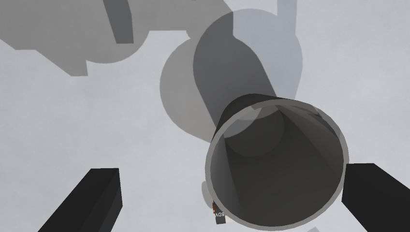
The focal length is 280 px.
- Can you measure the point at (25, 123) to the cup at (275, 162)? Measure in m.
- Approx. 0.204 m
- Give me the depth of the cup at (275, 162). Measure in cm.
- Approx. 21.7 cm
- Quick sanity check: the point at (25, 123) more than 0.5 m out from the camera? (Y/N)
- N
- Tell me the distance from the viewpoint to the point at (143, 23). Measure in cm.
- Approx. 20.8 cm
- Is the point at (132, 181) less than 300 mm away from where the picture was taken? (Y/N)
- Y
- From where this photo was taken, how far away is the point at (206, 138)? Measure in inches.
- Approx. 9.2 in
